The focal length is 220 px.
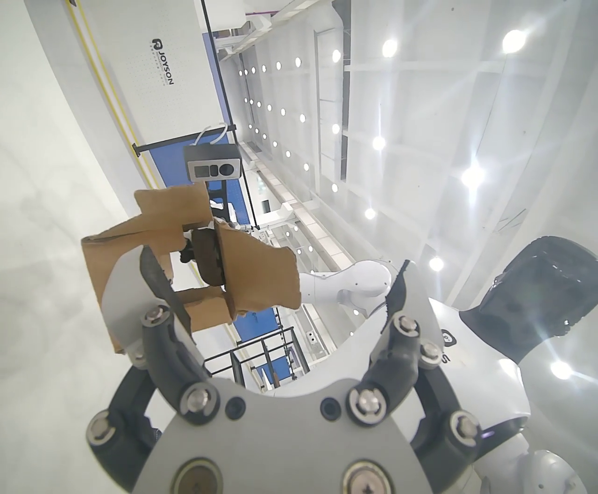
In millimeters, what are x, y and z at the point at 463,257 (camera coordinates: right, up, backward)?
(3086, -100, -3770)

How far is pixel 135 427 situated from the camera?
0.07 metres

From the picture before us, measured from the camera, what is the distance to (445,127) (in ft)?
11.02

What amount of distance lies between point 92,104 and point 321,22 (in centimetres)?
501.9

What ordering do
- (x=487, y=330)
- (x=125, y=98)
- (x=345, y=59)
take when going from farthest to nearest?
1. (x=345, y=59)
2. (x=125, y=98)
3. (x=487, y=330)

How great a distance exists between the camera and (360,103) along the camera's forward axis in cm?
448.6

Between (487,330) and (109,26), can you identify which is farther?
(109,26)

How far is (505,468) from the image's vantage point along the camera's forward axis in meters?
0.29

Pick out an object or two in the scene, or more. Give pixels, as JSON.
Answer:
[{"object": "carton", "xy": [138, 241]}]

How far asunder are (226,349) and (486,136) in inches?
204.54

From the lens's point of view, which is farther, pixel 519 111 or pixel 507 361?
pixel 519 111

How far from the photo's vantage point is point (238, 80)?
6.67m

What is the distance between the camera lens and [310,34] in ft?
15.67

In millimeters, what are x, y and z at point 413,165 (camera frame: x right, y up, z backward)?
(2343, 1566, -4024)

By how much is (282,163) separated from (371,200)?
386.5 centimetres

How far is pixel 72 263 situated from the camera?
11.80 inches

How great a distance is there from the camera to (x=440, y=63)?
3072mm

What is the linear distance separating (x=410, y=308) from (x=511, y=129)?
4288 millimetres
